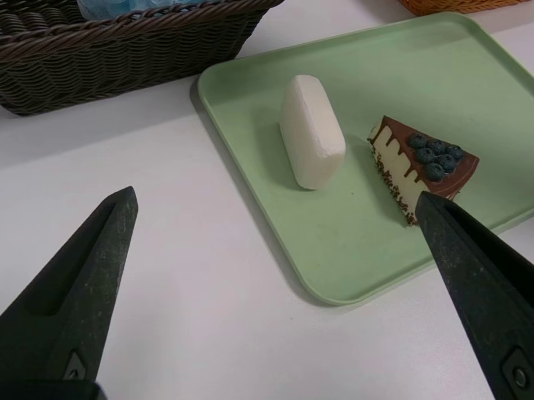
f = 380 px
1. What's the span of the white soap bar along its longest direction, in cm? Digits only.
9.1
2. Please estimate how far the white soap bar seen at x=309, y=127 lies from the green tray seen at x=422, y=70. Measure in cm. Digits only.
22.8
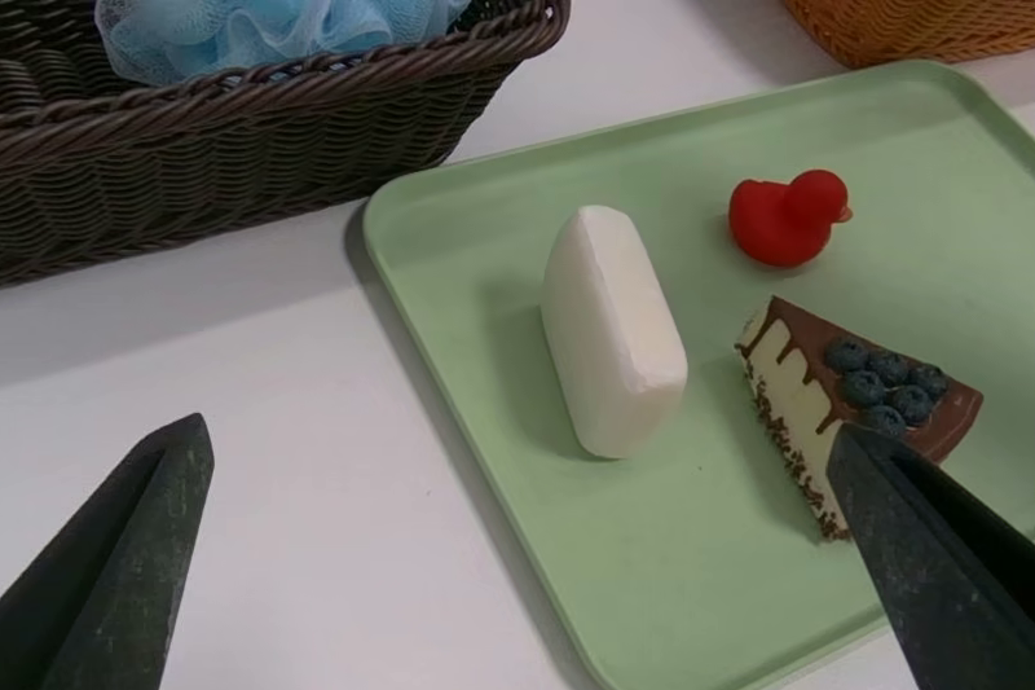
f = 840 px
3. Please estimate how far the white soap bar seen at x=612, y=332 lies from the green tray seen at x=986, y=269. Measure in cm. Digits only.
25.1
